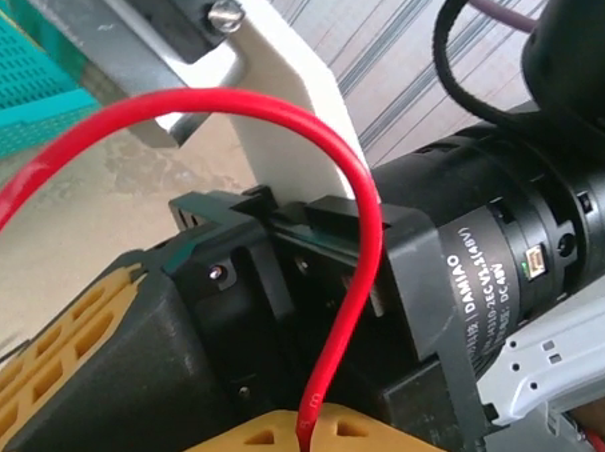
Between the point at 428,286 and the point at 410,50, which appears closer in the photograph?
the point at 428,286

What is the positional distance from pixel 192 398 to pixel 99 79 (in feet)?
0.20

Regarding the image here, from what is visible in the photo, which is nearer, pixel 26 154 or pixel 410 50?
pixel 26 154

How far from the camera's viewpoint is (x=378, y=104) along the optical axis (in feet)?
2.30

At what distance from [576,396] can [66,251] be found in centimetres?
69.1

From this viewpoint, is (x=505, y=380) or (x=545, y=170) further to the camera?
(x=505, y=380)

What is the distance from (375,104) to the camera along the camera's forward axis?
701 mm

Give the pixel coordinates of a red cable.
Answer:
(178, 98)

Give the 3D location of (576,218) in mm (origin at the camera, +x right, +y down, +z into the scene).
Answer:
(64, -2, 122)

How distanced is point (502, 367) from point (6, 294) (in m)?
0.39

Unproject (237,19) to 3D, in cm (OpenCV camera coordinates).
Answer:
(-1.1, -3.6, 9.0)

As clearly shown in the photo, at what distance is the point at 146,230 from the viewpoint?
0.51 m

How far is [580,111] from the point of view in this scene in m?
0.11

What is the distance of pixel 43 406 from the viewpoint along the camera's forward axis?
0.09 m

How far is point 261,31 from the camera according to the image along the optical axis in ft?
0.31

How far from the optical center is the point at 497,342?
4.80 inches

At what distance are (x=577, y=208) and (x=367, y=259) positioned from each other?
72mm

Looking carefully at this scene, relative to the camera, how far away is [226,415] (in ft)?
0.31
